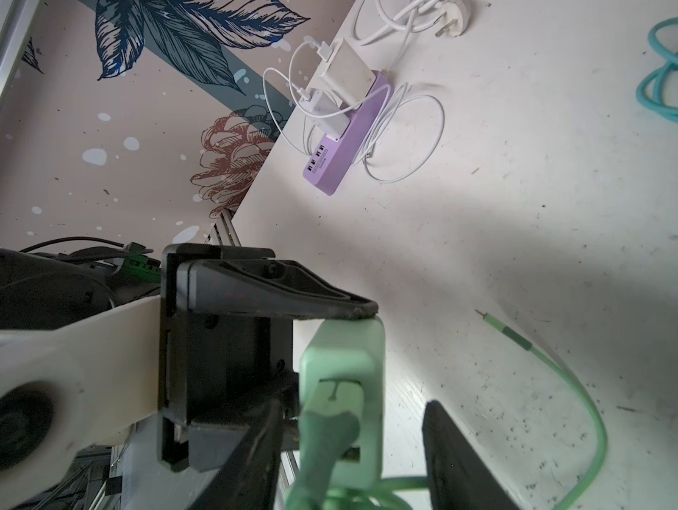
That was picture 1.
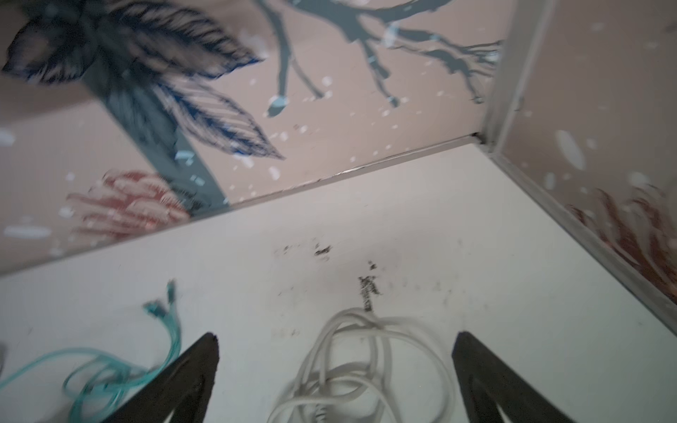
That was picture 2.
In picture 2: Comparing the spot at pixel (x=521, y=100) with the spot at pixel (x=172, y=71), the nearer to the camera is the spot at pixel (x=172, y=71).
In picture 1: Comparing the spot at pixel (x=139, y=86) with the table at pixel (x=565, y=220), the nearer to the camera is the table at pixel (x=565, y=220).
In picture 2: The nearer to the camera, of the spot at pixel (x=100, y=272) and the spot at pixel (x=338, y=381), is the spot at pixel (x=338, y=381).
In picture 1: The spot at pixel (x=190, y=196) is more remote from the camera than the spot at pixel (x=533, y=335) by 44 centimetres.
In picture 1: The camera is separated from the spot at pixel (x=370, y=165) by 36 centimetres.
